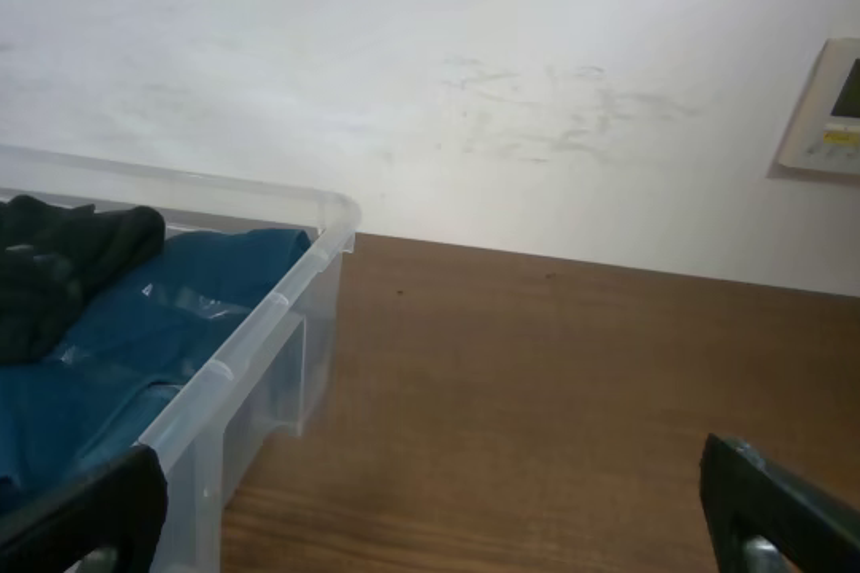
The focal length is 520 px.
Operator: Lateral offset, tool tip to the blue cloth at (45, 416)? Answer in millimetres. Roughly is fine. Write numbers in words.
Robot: Left: one hundred forty-six millimetres.
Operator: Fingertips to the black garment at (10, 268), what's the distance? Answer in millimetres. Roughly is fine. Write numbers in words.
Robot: Two hundred forty-nine millimetres.
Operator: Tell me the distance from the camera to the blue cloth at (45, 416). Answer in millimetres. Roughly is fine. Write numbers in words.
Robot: Two hundred four millimetres.
